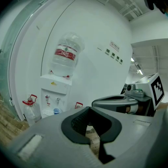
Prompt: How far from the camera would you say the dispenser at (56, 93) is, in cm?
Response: About 45.0 cm.

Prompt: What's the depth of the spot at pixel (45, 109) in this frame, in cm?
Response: 46.7 cm, roughly.

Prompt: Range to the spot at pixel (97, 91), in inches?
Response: About 33.4 in.

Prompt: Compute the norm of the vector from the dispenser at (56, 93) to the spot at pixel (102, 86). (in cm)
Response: ~72.3 cm

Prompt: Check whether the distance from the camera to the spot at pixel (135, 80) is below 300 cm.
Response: Nope

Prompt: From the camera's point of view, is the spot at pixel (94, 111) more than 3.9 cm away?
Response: Yep

